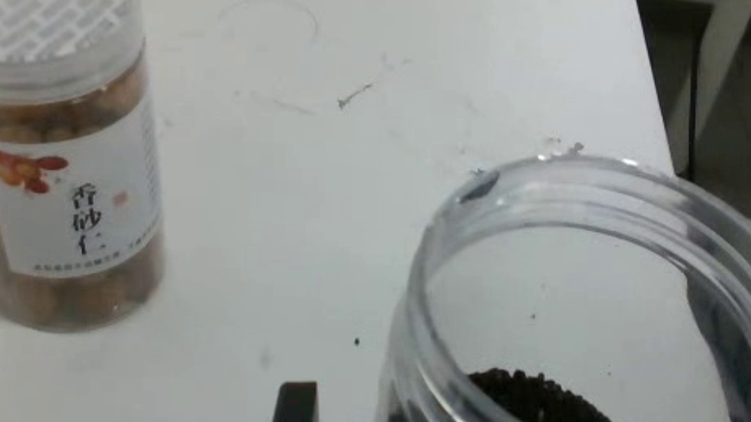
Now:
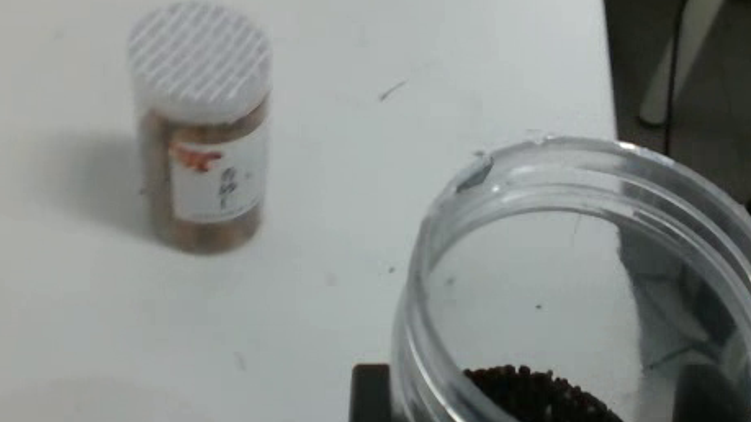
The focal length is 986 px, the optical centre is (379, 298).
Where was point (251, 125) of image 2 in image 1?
[115, 110]
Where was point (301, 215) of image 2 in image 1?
[224, 265]
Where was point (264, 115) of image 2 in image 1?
[137, 94]
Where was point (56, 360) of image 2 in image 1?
out of view
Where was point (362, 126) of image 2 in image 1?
[315, 142]
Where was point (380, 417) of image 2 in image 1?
moved
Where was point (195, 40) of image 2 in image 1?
out of view
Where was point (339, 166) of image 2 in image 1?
[281, 195]
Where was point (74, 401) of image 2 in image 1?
out of view
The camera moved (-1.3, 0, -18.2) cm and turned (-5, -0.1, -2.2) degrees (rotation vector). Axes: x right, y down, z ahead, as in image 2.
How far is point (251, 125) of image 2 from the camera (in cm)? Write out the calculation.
Match in image 1: (115, 110)
Lens distortion: small
With the camera's turn undone = (115, 110) rotated by (5, 0.1, 2.2) degrees = (120, 9)
Shift in x = 120 - 251 = -131 px
Pixels from centre = 120 - 379 = -259 px
Depth = (focal length * move right - pixels from centre * move ahead) / shift = (986 * (-1.3) - (-259) * (-18.2)) / (-131) = (-1281.8 - 4713.8) / (-131) = -5995.6 / (-131) = 45.8 cm
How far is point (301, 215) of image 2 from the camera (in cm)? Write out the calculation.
Match in image 1: (224, 265)
Lens distortion: small
With the camera's turn undone = (224, 265) rotated by (5, 0.1, 2.2) degrees = (228, 172)
Shift in x = 228 - 301 = -73 px
Pixels from centre = 228 - 379 = -151 px
Depth = (focal length * move right - pixels from centre * move ahead) / shift = (986 * (-1.3) - (-151) * (-18.2)) / (-73) = (-1281.8 - 2748.2) / (-73) = -4030 / (-73) = 55.2 cm
